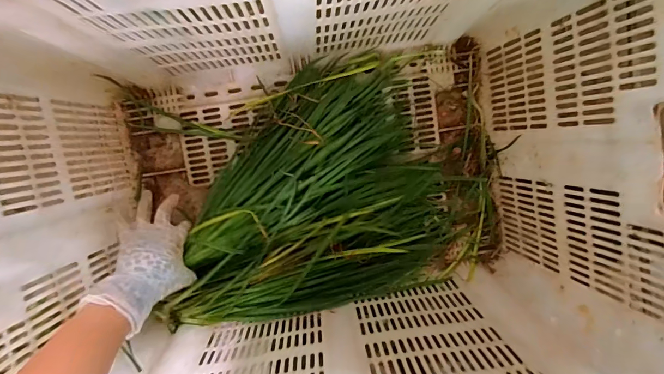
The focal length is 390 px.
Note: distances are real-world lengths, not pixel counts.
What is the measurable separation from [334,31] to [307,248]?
0.315m

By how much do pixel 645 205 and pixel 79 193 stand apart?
2.119ft

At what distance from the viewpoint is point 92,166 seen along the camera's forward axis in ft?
1.756

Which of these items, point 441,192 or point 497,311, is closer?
point 497,311

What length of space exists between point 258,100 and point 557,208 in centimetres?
46.2

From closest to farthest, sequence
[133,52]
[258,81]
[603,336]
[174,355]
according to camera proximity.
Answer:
[603,336]
[133,52]
[174,355]
[258,81]

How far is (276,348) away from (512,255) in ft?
1.347

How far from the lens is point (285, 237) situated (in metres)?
0.593

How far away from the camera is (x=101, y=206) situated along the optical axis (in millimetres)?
539

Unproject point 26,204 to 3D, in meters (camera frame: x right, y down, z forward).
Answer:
(-0.328, 0.018, 0.418)

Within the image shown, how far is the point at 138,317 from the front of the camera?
0.426 m

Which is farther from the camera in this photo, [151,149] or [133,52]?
[151,149]

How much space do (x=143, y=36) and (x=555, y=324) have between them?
59.9 cm

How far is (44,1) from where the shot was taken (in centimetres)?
32.4

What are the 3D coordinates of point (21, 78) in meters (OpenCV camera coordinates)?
(-0.364, -0.127, 0.456)

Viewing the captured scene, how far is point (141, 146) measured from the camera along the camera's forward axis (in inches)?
25.25

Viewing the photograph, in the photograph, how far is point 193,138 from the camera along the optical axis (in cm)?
63.2

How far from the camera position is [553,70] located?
1.579ft

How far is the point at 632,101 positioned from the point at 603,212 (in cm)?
12.9

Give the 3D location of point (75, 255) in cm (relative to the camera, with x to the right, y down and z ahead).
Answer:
(-31.7, 8.5, 48.1)

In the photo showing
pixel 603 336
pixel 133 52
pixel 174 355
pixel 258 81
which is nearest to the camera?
pixel 603 336

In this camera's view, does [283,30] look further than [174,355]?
No

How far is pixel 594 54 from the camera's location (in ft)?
1.366
